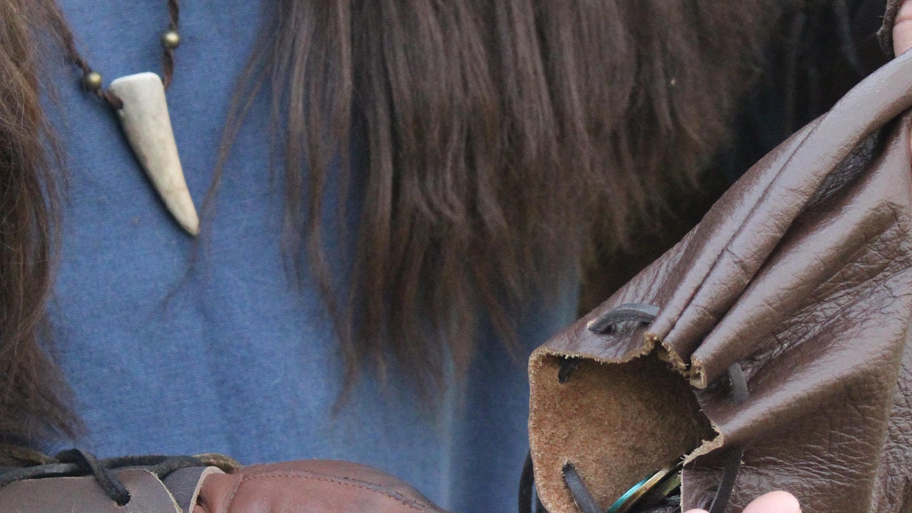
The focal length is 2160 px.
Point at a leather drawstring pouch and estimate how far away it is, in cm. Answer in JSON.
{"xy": [806, 342], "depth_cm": 77.6}
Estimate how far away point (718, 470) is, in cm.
76.8
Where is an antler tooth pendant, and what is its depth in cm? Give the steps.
Location: (155, 142)
Edge pixels: (131, 76), (192, 235)
Span in the image = sqrt((192 - 131)**2 + (235 - 76)**2) = 170 px
True span ~ 6.4 cm
Distance from the camera = focal length * true span / span in the image = 2160 * 6.4 / 170 = 81.3 cm
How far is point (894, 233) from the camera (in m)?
0.770
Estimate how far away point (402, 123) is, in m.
0.827
